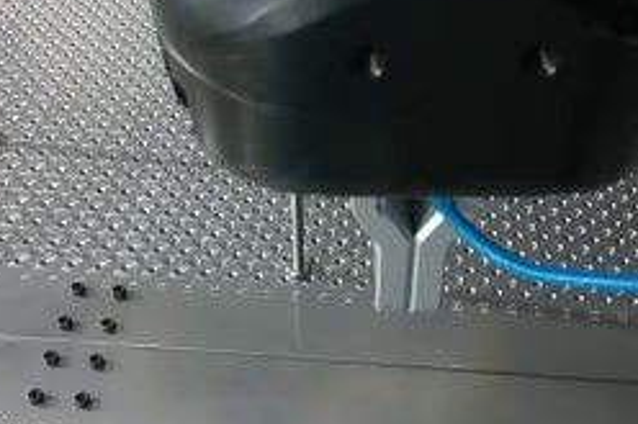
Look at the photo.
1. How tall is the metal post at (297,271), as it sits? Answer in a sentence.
The metal post at (297,271) rises 68 mm from the table.
